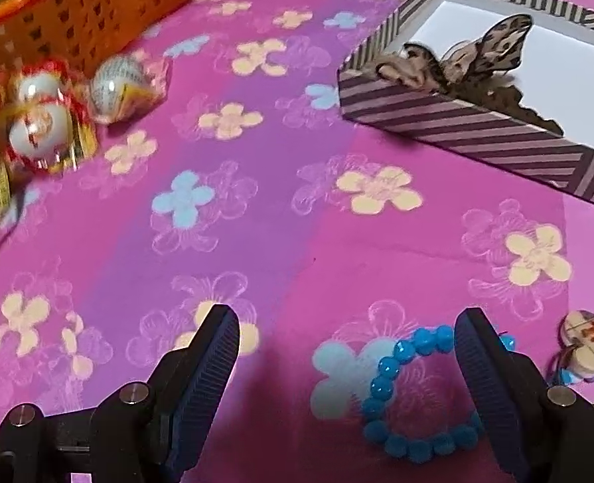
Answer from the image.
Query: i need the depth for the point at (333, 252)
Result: It's roughly 19.6 centimetres from the lens.
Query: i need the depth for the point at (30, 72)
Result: It's roughly 26.0 centimetres from the lens.
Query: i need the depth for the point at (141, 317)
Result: It's roughly 18.9 centimetres from the lens.
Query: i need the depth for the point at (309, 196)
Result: It's roughly 21.9 centimetres from the lens.
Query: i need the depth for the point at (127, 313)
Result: It's roughly 19.1 centimetres from the lens.
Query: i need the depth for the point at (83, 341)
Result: It's roughly 18.4 centimetres from the lens.
